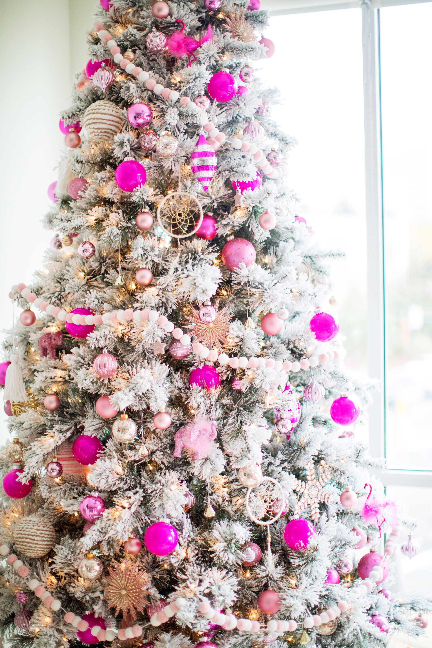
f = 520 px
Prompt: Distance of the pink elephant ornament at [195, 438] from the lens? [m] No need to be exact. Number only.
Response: 1.2

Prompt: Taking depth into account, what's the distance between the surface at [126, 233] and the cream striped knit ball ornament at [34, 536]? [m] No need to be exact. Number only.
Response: 0.8

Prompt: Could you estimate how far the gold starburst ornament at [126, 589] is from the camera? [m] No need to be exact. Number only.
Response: 1.2

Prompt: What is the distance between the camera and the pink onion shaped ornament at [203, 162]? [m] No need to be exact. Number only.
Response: 1.2

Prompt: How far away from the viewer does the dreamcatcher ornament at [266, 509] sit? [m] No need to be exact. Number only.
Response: 1.2

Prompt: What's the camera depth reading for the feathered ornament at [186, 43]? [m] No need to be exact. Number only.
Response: 1.2

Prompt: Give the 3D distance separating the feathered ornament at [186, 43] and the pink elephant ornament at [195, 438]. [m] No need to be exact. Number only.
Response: 0.9

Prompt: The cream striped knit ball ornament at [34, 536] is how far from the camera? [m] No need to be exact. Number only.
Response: 1.2

